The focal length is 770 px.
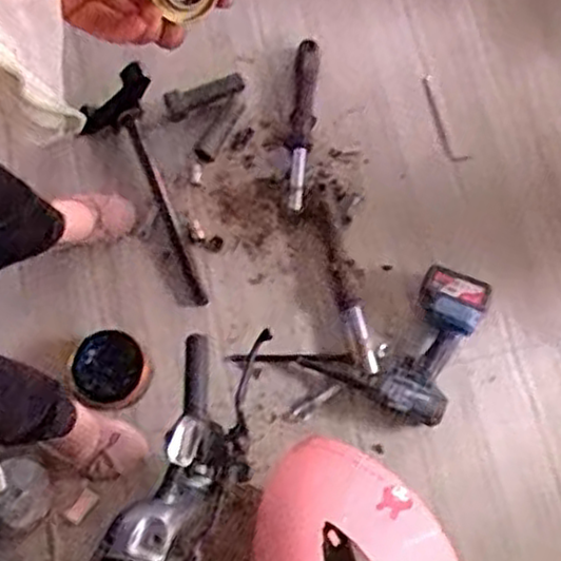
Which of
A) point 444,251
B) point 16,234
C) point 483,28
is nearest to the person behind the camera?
point 16,234

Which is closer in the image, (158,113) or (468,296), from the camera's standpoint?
(468,296)

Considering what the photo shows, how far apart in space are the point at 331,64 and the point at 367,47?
0.095 m

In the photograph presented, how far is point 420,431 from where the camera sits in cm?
123.0

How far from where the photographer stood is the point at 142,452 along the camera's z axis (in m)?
1.216

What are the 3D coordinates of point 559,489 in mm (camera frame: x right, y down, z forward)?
(439, 329, 1181)

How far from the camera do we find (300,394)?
1.241 m

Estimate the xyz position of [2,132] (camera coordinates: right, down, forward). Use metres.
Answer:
(-0.464, -0.248, 1.311)

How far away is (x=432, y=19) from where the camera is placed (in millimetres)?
1438

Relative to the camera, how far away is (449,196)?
4.408ft

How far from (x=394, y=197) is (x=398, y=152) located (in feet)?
0.284

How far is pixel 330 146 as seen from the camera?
4.500ft

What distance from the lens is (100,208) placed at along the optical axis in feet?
4.406

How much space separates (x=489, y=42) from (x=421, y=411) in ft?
2.390

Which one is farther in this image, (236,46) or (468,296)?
(236,46)

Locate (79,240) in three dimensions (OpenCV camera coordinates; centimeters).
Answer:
(-33.9, -6.7, 131.4)

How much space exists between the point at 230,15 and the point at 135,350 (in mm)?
650

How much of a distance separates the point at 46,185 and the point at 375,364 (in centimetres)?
63.3

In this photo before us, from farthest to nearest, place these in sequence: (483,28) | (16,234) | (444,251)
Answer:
1. (483,28)
2. (444,251)
3. (16,234)

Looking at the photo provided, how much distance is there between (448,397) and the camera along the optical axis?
1232mm

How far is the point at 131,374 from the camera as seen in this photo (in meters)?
1.255

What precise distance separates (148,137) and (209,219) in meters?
0.182

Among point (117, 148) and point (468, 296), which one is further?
point (117, 148)
